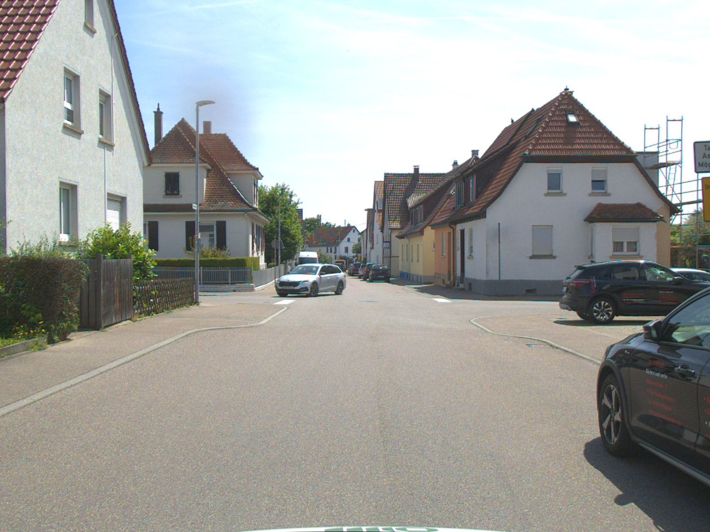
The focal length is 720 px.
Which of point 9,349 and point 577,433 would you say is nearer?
point 577,433

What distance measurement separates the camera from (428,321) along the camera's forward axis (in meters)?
19.9

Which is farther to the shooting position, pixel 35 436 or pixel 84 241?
pixel 84 241

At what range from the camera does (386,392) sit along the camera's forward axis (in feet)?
28.4

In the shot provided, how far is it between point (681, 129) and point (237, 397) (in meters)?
33.4

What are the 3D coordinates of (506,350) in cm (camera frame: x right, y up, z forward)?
(278, -149, 1327)

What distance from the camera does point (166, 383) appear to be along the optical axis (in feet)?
29.7

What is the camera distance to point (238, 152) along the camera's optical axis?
4680 centimetres

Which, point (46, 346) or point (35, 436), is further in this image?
point (46, 346)

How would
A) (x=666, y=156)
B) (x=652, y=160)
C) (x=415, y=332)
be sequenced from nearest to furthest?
(x=415, y=332) < (x=666, y=156) < (x=652, y=160)

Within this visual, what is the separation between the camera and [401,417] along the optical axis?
23.5 ft

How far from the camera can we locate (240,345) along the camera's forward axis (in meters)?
13.3

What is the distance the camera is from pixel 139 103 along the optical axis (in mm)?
22254

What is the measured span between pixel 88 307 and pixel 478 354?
7.85 meters

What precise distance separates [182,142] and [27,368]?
34.7 metres

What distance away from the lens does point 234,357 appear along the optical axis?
37.9ft

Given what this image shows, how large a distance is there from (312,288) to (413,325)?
46.1 ft

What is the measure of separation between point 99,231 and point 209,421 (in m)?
12.1

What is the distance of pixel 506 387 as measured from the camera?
919cm

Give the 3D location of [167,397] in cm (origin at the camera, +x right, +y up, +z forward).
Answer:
(-212, -143, 811)

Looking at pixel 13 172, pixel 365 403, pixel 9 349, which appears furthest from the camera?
pixel 13 172

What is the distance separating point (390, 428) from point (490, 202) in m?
27.6

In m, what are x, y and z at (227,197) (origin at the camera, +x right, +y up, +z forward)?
(-7.60, 3.92, 42.65)
